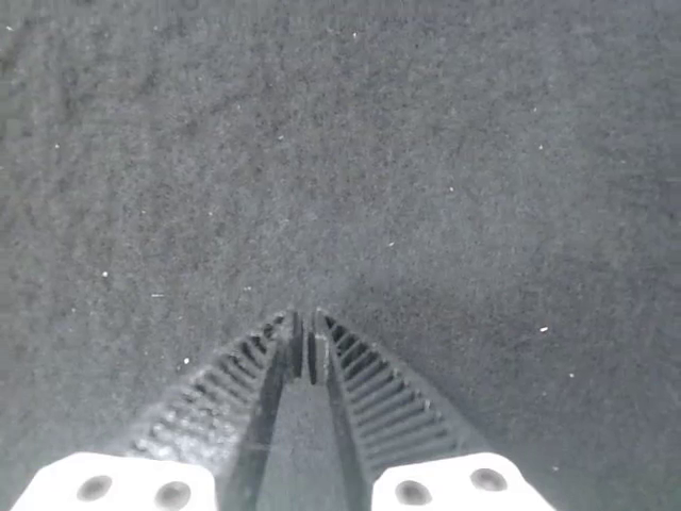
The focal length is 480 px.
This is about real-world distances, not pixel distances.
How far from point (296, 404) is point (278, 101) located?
0.090 m

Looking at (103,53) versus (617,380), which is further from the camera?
(103,53)

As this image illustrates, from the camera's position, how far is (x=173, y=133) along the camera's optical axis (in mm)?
151

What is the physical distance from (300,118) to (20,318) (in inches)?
4.26

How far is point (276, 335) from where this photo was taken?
0.385 feet

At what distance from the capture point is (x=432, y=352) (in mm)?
137

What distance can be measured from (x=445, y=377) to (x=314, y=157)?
0.245ft

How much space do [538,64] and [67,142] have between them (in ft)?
0.481

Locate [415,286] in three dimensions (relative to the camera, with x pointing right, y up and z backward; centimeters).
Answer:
(2.4, -1.1, -14.0)

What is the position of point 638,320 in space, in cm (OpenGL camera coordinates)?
(8.3, -1.9, -13.2)

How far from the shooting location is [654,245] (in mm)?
133

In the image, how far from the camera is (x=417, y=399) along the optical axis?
0.099 m

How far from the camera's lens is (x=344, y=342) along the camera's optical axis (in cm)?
11.8

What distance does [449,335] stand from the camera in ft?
0.450

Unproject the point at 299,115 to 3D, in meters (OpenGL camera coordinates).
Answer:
(-0.011, 0.041, -0.147)

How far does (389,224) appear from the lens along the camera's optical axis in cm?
14.1

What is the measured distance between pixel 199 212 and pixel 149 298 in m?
0.031

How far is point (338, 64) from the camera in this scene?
5.75 inches

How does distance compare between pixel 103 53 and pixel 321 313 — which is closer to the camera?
pixel 321 313

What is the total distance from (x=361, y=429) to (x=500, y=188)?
8.1 cm
